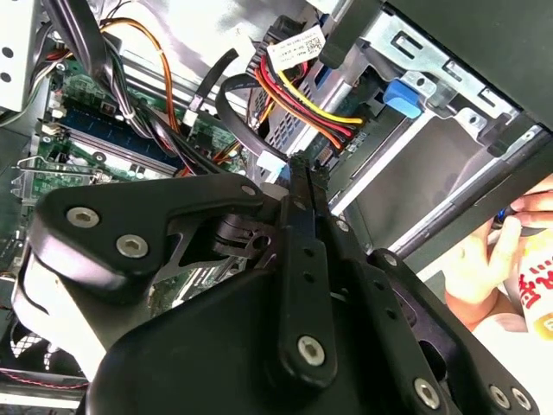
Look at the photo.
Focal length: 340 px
From the camera's viewpoint, the closer of point (122,331) and point (224,255) is point (122,331).
Of point (126,260) and point (509,230), the camera is closer to point (126,260).
The distance between the camera and point (268,312) comes out to 0.075 m.
The picture puts point (125,187) at a depth of 0.085 m.
Point (104,245) lies at a distance from point (125,187) of about 0.021 m.
